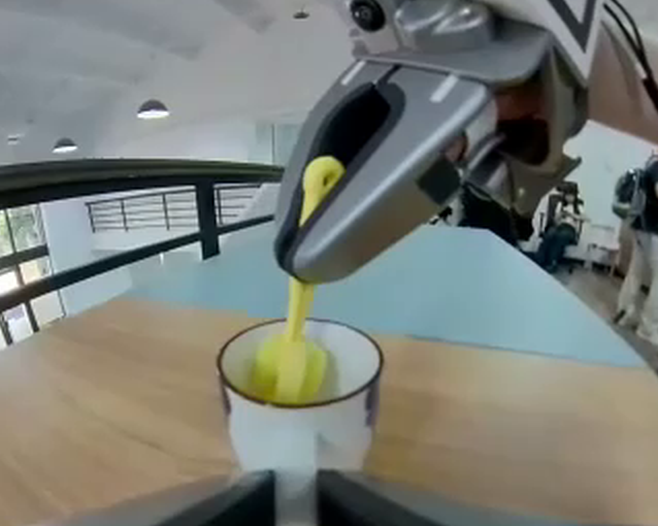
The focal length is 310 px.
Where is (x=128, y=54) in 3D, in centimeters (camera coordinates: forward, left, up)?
(462.9, 343.6, 393.9)

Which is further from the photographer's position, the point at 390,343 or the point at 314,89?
the point at 314,89

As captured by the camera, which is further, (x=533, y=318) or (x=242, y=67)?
(x=242, y=67)

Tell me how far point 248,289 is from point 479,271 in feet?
1.670

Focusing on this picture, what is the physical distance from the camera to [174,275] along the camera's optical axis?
64.5 centimetres

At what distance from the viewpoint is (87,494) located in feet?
0.452

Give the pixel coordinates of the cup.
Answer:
[300, 403]

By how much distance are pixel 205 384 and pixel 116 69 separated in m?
7.087

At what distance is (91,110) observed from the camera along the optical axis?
574.4 centimetres

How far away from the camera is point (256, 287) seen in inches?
22.17

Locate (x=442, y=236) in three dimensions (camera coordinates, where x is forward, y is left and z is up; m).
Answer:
(1.172, -0.424, 0.106)

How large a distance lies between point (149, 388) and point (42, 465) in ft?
0.398

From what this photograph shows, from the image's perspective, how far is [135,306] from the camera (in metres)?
0.467

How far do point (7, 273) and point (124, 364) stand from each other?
8.838 metres

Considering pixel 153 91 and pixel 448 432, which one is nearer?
pixel 448 432

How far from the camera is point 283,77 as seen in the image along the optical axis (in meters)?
5.168

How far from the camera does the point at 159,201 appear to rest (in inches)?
253.56

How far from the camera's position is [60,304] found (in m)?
6.747
